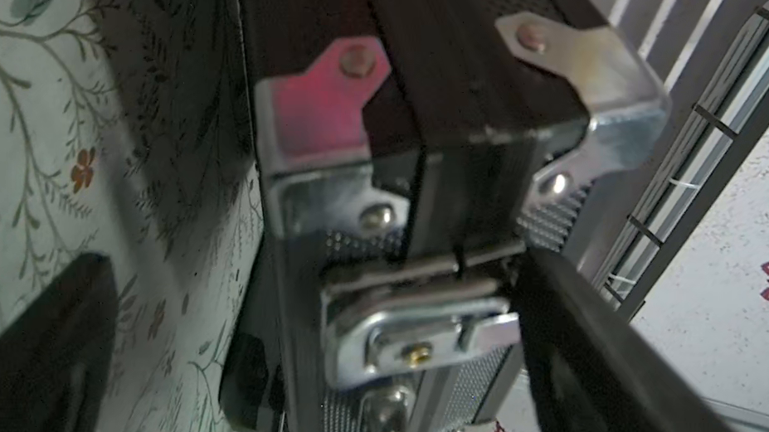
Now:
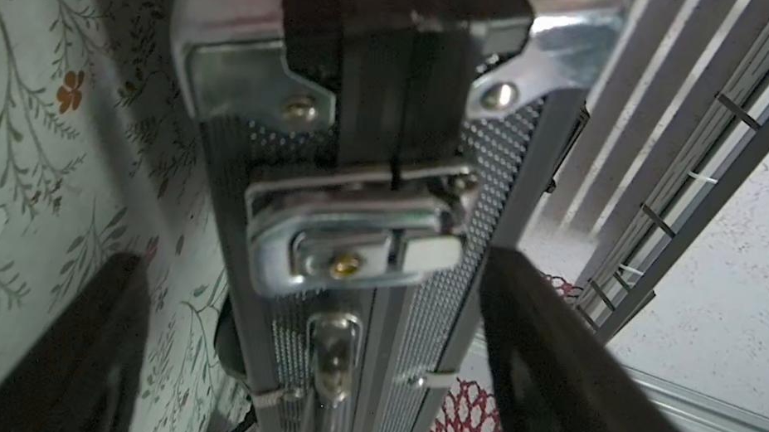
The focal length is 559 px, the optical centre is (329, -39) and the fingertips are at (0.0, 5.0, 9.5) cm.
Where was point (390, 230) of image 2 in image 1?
[459, 316]
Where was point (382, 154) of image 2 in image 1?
[447, 245]
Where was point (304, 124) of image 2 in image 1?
[379, 229]
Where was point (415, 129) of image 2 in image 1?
[479, 221]
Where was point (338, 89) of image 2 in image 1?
[414, 197]
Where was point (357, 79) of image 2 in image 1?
[434, 187]
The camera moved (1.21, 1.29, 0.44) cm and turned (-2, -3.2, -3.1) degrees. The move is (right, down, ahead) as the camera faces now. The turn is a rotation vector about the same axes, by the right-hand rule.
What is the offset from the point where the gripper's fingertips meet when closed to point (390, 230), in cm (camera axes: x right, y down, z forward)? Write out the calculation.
Same point in image 1: (459, 316)
Lens distortion: small, but non-square pixels can throw off triangulation
Depth ~ 8.9 cm
Right of the camera ~ 1.0 cm
Down from the camera ~ 4.0 cm
Offset = (right, down, depth) - fingertips = (1.0, 4.0, 8.9) - (0.0, 5.0, 9.5) = (1.0, -1.0, -0.6) cm
Would the fingertips close on that exact spot? maybe
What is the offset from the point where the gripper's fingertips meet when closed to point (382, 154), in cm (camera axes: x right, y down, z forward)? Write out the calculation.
Same point in image 1: (447, 245)
Lens distortion: small
With the camera's turn undone = (447, 245) rotated by (2, 3.2, 3.1) degrees = (463, 231)
Shift in x = 463 - 382 = 81 px
Pixels from centre = 463 - 329 = 134 px
Depth = (focal length * move right - pixels from centre * move ahead) / shift = (559 * 1.21 - 134 * 0.44) / 81 = (676.39 - 58.96) / 81 = 617.43 / 81 = 7.6 cm
Right of the camera = (x - centre x) * depth / focal length = (382 - 329) * 7.6 / 559 = 0.7 cm
Down from the camera = (y - centre y) * depth / focal length = (154 - (-39)) * 7.6 / 559 = 2.6 cm
Offset = (right, down, depth) - fingertips = (0.7, 2.6, 7.6) - (0.0, 5.0, 9.5) = (0.7, -2.4, -1.9) cm
Would the fingertips close on that exact spot? no
